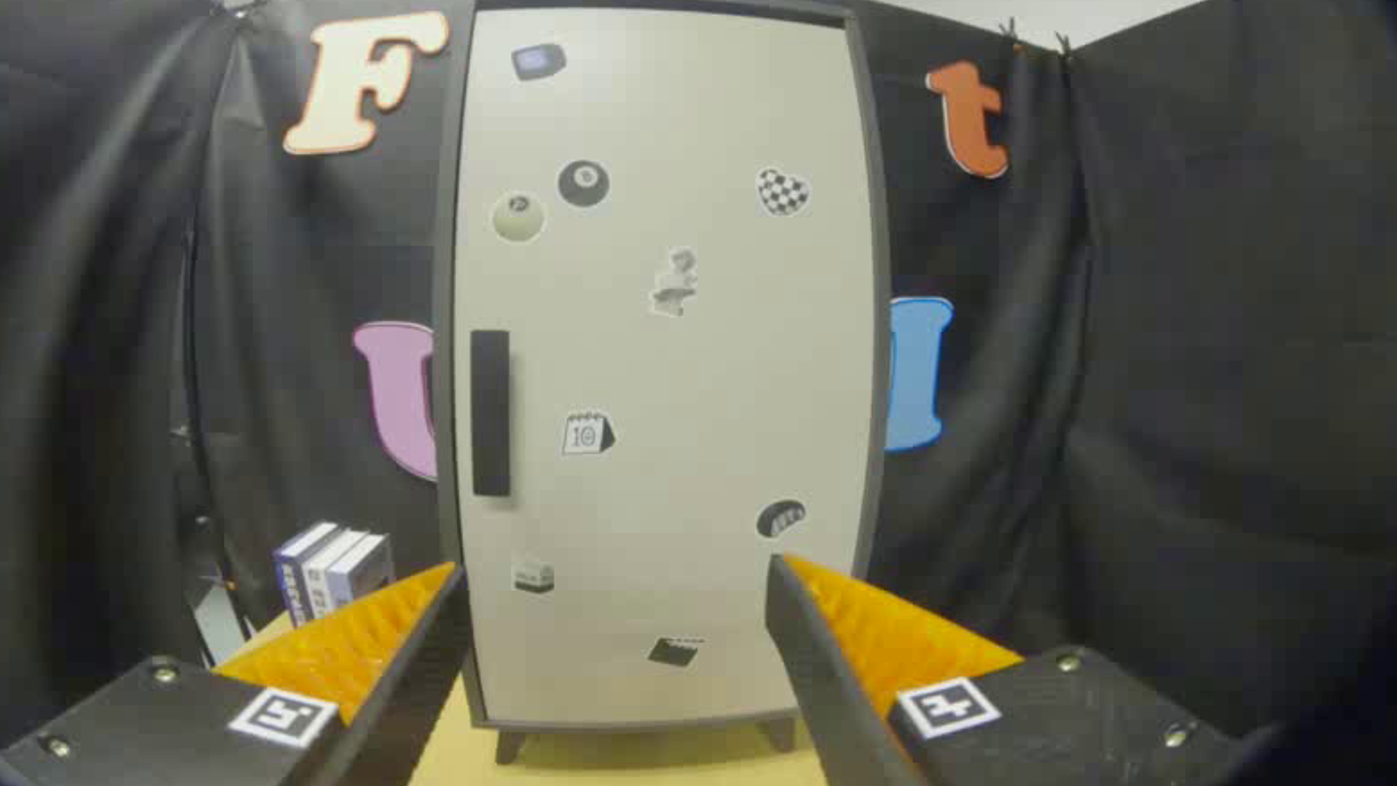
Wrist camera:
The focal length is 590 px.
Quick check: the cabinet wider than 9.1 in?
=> yes
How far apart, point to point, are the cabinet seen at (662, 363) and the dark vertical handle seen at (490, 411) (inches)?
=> roughly 5.2 in
